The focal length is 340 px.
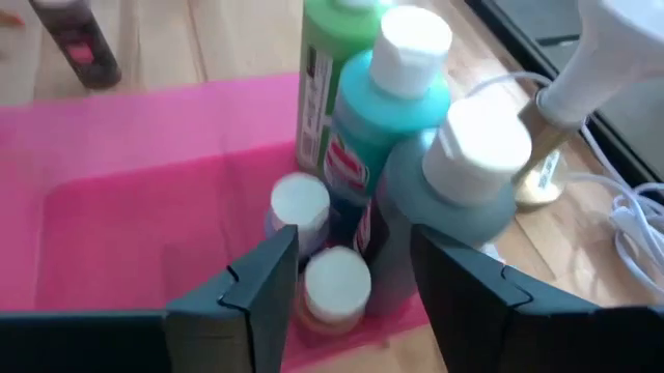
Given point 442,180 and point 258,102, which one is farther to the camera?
point 258,102

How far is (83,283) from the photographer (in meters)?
0.216

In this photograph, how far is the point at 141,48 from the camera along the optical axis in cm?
33.4

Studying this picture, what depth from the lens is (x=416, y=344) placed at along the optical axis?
0.221 m

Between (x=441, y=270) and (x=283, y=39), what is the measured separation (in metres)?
0.343

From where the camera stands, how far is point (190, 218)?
0.247m

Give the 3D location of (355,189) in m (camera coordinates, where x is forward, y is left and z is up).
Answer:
(0.174, -0.013, -0.003)

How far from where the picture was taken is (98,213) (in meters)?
0.240

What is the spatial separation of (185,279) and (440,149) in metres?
0.193

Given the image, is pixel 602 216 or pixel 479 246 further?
pixel 602 216

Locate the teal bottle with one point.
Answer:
(368,114)

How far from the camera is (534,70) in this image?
1.248ft

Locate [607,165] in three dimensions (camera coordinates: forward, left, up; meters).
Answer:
(0.319, -0.265, 0.018)

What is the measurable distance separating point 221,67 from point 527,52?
0.341 metres

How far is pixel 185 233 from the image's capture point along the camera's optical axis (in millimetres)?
241

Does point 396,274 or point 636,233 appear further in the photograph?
point 636,233

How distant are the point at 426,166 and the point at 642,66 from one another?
0.155 meters

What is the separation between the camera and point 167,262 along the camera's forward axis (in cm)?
22.9
